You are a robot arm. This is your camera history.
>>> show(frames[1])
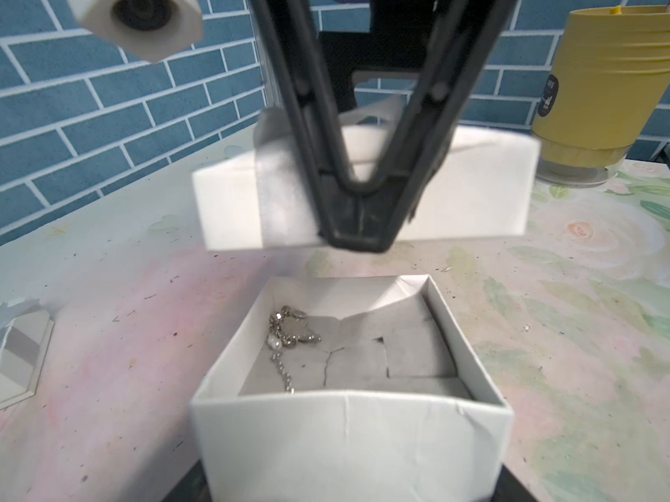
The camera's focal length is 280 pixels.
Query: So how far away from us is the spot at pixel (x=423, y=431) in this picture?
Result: approx. 2.2 inches
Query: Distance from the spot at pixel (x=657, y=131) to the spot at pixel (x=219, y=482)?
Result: approx. 26.0 inches
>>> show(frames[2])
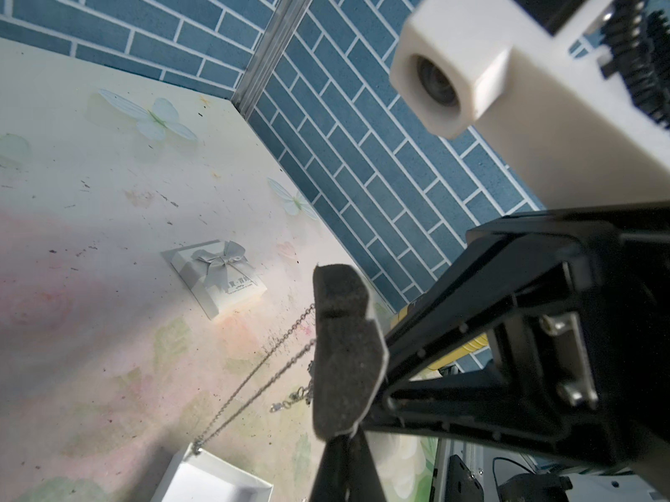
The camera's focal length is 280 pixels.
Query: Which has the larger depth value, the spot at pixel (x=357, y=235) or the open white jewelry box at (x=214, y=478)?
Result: the spot at pixel (x=357, y=235)
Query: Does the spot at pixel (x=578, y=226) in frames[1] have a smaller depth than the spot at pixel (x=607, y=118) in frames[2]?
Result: no
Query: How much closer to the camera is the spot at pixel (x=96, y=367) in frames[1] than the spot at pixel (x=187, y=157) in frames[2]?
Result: 7.8 inches
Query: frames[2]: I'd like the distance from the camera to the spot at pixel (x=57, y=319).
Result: approx. 8.4 inches
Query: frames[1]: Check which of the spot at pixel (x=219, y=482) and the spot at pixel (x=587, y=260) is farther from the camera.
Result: the spot at pixel (x=587, y=260)
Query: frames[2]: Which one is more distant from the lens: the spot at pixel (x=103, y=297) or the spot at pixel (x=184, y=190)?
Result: the spot at pixel (x=184, y=190)
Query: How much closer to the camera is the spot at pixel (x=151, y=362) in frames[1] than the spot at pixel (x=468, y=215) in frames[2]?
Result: 12.1 inches
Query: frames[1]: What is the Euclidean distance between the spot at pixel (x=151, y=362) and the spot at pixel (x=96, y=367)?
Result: approx. 1.6 inches
